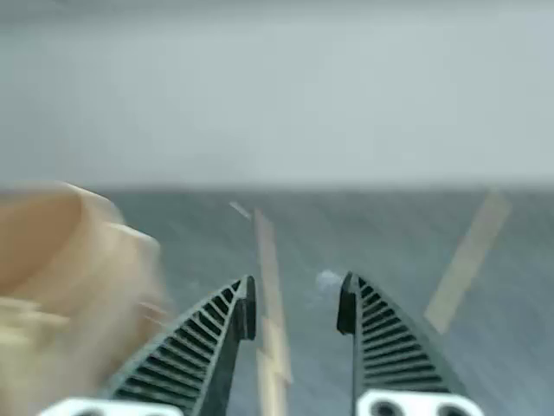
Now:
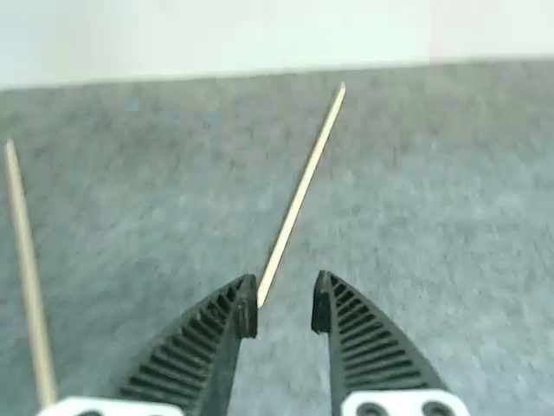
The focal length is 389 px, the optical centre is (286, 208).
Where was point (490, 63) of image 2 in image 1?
out of view
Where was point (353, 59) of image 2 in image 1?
[497, 172]
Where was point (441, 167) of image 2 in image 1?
out of view
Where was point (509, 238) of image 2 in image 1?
out of view
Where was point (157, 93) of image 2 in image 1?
[343, 193]
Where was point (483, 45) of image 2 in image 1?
out of view
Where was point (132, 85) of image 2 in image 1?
[326, 187]
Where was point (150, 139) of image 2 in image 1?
[340, 222]
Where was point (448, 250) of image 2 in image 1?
out of view
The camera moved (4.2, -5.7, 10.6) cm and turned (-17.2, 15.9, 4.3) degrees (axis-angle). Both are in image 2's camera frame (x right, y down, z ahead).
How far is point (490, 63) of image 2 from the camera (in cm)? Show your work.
Match in image 1: out of view, so can't triangulate
Estimated depth ≈ 35.9 cm
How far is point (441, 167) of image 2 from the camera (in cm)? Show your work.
Match in image 1: out of view, so can't triangulate
Estimated depth ≈ 29.3 cm
